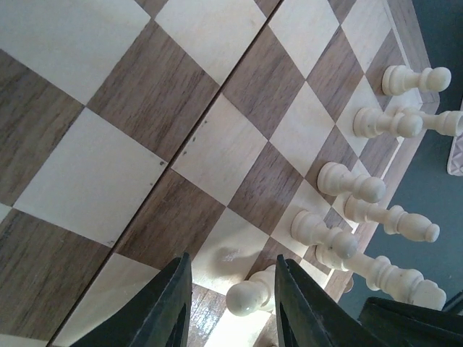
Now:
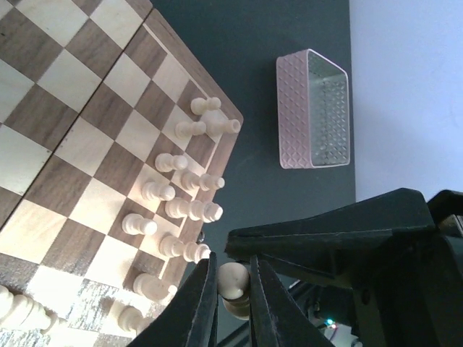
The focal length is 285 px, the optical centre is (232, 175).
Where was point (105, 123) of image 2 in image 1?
[260, 107]
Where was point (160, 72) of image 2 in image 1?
[354, 12]
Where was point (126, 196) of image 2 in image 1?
[270, 236]
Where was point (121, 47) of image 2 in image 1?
out of view
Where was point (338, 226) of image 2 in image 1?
moved
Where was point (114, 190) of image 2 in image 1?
[255, 227]
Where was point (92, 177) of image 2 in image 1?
[226, 207]
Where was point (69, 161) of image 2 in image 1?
[194, 181]
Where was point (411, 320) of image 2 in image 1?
out of view
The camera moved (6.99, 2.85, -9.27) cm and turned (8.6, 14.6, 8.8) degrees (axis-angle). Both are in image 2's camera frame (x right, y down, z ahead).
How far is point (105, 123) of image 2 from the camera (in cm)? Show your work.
Match in image 1: (260, 107)
Lens distortion: small
Without the rotation = (260, 107) rotated by (-8.6, -14.6, -8.8) degrees = (180, 153)
Shift in x = 180 - 105 = 75 px
Pixels from centre = 180 - 232 = -52 px
Depth = (focal length × move right - pixels from centre × move ahead) / shift = (285 × 6.99 - (-52) × (-9.27)) / 75 = (1992.15 - 482.04) / 75 = 1510.11 / 75 = 20.1 cm
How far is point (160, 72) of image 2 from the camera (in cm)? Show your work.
Match in image 1: (354, 12)
Lens distortion: small
Without the rotation = (354, 12) rotated by (-8.6, -14.6, -8.8) degrees = (250, 63)
Shift in x = 250 - 160 = 90 px
Pixels from centre = 250 - 232 = 18 px
Depth = (focal length × move right - pixels from centre × move ahead) / shift = (285 × 6.99 - 18 × (-9.27)) / 90 = (1992.15 - (-166.86)) / 90 = 2159.01 / 90 = 24.0 cm
